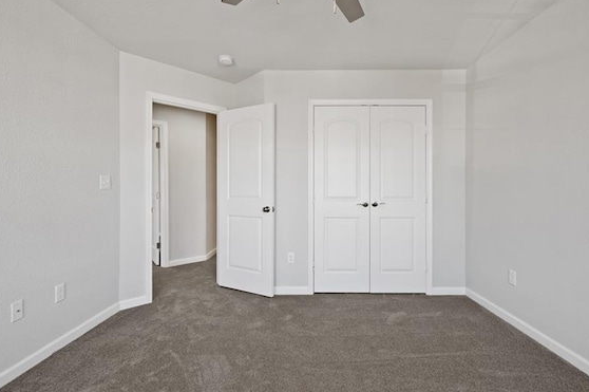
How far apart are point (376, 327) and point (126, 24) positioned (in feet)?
10.0

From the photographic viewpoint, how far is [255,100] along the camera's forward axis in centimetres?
303

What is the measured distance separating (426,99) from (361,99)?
689 mm

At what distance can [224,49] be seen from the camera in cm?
248

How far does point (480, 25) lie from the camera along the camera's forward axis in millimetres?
2060

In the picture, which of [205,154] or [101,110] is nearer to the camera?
[101,110]

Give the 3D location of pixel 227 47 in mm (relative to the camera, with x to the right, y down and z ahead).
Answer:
(-590, -1322, 2441)

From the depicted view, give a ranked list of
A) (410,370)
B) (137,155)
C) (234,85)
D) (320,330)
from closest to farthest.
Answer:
(410,370) < (320,330) < (137,155) < (234,85)

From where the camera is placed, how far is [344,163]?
9.54ft

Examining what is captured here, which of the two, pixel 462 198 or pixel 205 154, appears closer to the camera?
pixel 462 198

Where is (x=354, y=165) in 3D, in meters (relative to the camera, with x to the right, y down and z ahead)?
(0.65, -0.33, 2.90)

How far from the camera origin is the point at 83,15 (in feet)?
6.74

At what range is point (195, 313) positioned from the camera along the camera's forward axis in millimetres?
2464

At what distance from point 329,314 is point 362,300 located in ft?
1.52

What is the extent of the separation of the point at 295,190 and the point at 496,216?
6.27 feet

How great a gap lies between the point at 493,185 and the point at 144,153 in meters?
3.27

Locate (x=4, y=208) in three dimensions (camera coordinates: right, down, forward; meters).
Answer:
(-1.68, 0.07, 1.66)

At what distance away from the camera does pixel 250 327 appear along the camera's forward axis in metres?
2.21

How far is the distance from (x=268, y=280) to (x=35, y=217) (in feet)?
6.13

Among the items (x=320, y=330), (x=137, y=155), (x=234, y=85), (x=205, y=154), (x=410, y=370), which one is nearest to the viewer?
(x=410, y=370)

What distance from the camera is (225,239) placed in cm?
308

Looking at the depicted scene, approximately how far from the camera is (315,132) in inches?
115
